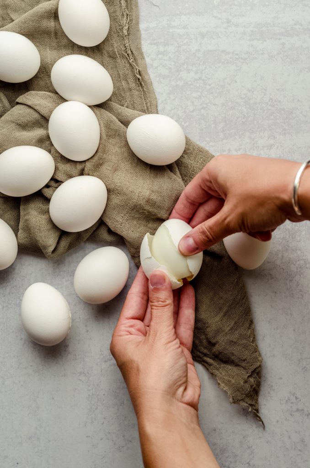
Looking at the eggshell located at column 175, row 238, how wide is it? Reply in plain English. 2.0 inches, roughly.
How far does the eggshell located at column 175, row 238 lie from the point of view of this shot? Reply in plain English. Its depth is about 19.1 inches.
